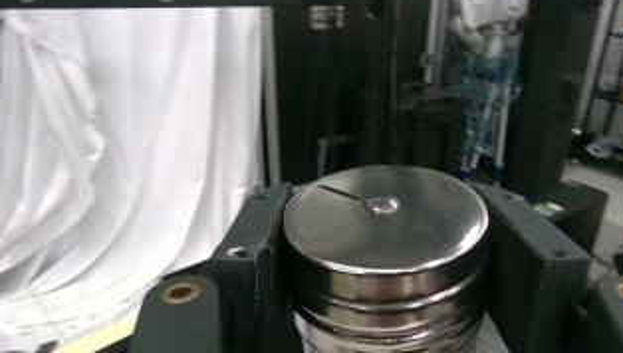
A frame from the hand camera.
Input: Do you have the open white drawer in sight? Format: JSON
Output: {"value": false}
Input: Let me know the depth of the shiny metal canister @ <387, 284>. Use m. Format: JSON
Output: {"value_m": 0.07}
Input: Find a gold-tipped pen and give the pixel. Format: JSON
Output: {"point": null}
